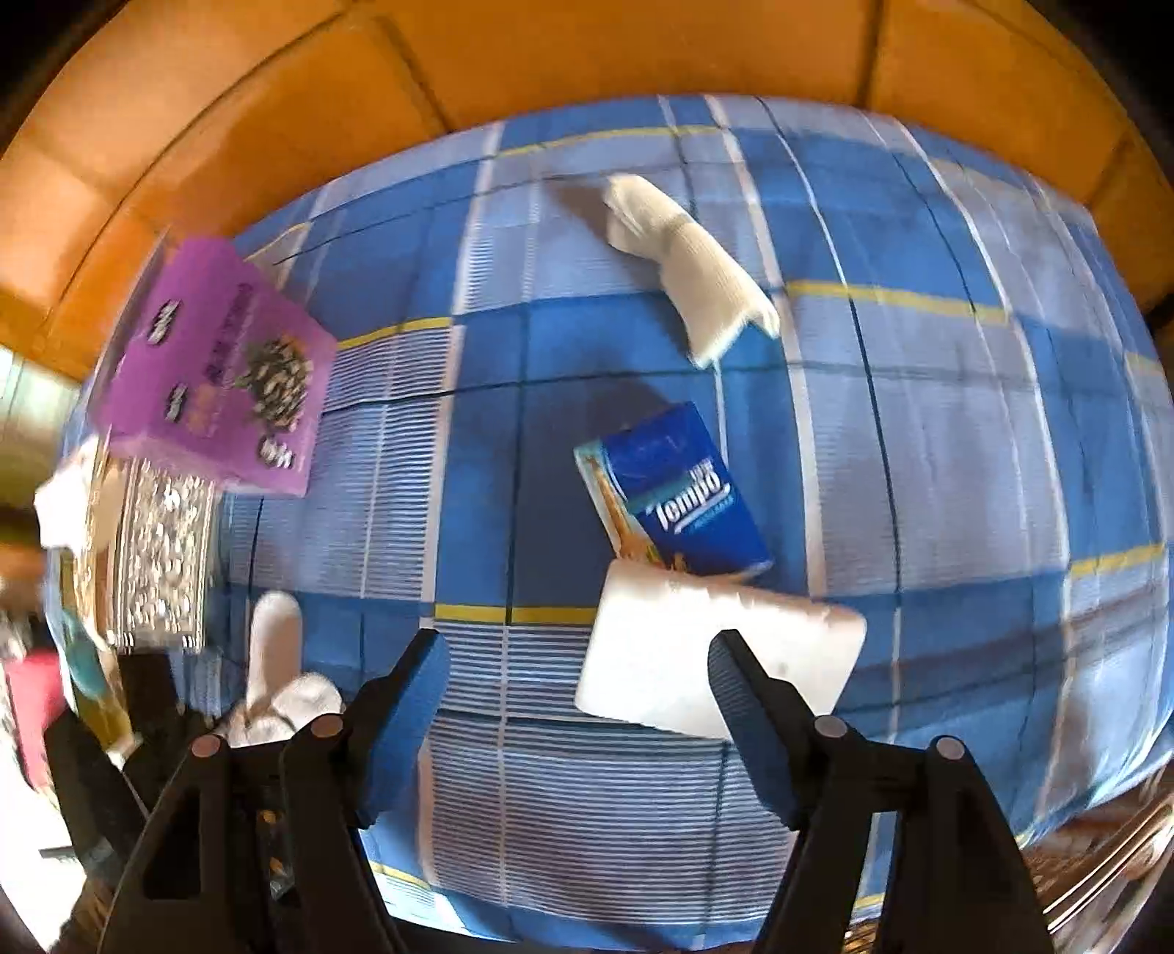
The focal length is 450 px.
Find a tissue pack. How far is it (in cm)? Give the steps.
Position in the image: (676, 492)
Edge pixels: (610, 539), (731, 480)
Apparent span = √((731 − 610)² + (539 − 480)²) = 135 px
True span ≈ 5.0 cm
Depth = focal length × true span ÷ apparent span = 450 × 5.0 ÷ 135 = 16.7 cm
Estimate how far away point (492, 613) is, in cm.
18.9
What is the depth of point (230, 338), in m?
0.163
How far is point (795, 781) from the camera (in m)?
0.060
